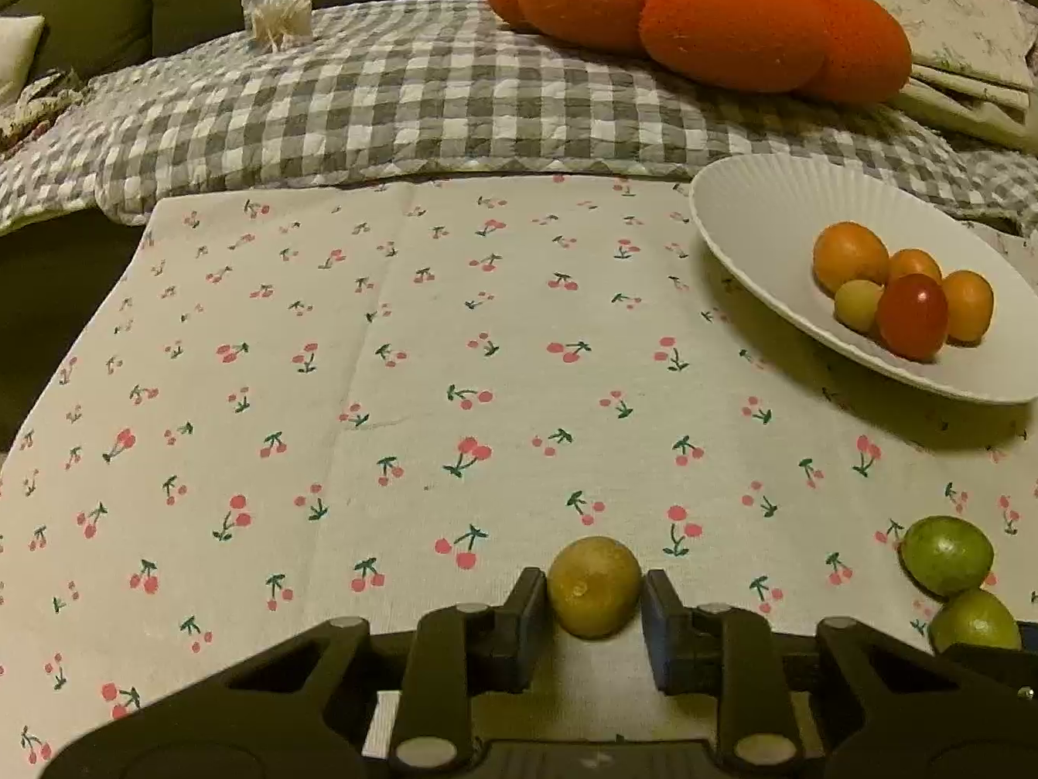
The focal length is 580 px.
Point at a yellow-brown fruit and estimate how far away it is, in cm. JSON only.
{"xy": [595, 597], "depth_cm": 14.8}
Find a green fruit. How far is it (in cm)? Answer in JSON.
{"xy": [974, 620], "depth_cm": 14.7}
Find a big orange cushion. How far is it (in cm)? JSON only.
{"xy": [704, 13], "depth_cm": 28.4}
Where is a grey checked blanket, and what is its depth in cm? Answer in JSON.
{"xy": [371, 114], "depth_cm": 30.3}
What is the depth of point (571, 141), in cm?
32.4
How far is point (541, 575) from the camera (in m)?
0.145
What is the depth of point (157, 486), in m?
0.172
